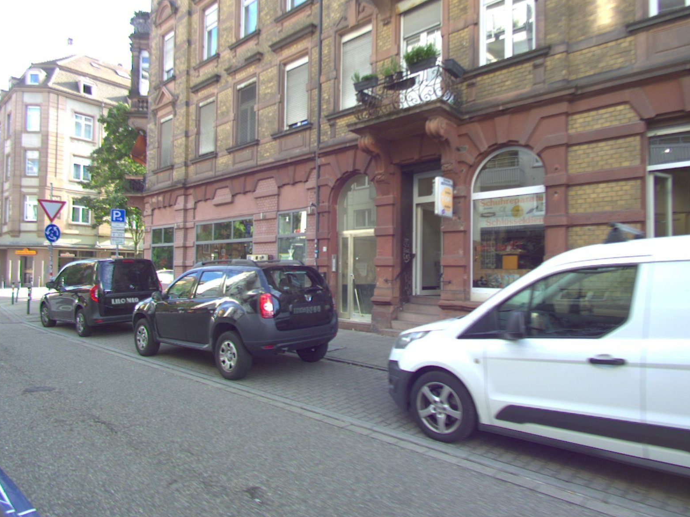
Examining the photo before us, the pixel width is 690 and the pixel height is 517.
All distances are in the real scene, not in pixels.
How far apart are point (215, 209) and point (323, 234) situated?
5662 millimetres

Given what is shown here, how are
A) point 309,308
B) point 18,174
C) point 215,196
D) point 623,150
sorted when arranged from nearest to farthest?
point 309,308
point 623,150
point 215,196
point 18,174

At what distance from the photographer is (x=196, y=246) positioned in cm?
1590

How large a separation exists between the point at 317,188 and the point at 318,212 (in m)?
0.68

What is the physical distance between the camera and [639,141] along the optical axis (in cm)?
703

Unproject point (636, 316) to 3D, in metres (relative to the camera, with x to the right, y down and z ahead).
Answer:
(2.02, 0.39, 3.08)

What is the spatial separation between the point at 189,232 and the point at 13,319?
6.19m

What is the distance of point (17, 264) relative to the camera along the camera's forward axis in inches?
1346

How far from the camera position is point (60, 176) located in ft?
116

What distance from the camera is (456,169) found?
8830 mm

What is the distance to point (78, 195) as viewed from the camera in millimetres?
36363

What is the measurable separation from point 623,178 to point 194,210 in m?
13.4

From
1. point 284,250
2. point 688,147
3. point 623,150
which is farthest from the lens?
point 284,250

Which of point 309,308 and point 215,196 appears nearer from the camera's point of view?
point 309,308

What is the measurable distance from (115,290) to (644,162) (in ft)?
35.3

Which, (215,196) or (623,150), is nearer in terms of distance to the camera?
(623,150)

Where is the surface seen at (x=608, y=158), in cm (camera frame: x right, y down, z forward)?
(439, -161, 736)

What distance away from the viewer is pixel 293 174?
1242cm

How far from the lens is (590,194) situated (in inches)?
294

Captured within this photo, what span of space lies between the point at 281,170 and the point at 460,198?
19.3 ft

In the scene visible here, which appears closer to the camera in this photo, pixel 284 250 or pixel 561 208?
pixel 561 208

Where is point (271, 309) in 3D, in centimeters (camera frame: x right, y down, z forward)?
(-98, 67, 585)

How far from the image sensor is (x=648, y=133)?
7.05 m
